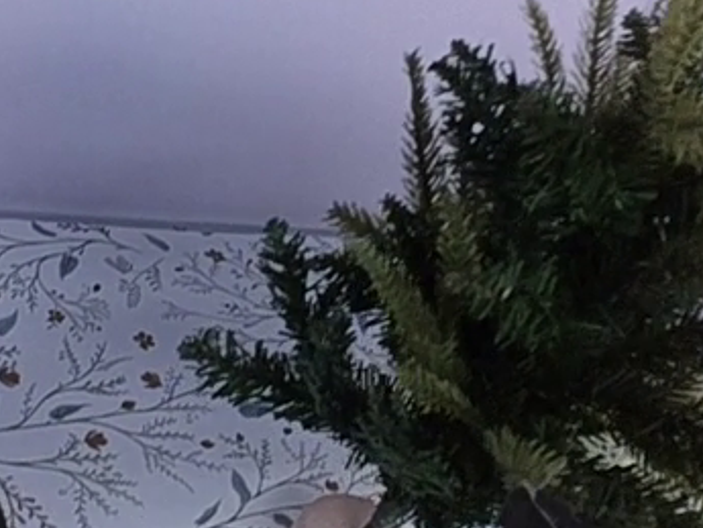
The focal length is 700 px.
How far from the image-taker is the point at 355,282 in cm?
29.2

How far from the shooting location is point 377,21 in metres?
0.639

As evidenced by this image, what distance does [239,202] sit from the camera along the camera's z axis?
710mm

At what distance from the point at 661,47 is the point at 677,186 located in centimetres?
5.4

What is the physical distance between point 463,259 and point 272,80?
42.4cm

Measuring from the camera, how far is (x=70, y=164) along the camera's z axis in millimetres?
573

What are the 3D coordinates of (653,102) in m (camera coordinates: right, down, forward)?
(0.104, -0.051, 0.218)

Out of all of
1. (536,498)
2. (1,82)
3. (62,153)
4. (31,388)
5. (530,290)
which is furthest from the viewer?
(62,153)

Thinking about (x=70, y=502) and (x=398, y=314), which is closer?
(x=398, y=314)

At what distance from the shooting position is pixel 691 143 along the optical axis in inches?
8.01

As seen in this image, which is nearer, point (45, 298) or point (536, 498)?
point (536, 498)

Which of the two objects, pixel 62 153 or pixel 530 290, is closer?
pixel 530 290

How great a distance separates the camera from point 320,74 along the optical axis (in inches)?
25.54

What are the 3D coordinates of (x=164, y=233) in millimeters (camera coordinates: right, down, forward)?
(-175, -27, 633)

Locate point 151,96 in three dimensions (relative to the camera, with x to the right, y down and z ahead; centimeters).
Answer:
(-17.2, -14.4, 57.1)

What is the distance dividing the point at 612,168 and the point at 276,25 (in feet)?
1.376

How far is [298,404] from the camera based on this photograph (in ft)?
1.028

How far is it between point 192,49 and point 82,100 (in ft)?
0.341

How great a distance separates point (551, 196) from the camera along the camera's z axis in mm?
234

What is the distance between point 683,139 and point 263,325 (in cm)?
44.8

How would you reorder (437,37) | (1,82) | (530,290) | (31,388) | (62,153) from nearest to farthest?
(530,290) < (31,388) < (1,82) < (62,153) < (437,37)

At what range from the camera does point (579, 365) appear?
26.1 centimetres

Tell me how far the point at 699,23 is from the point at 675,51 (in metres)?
0.013
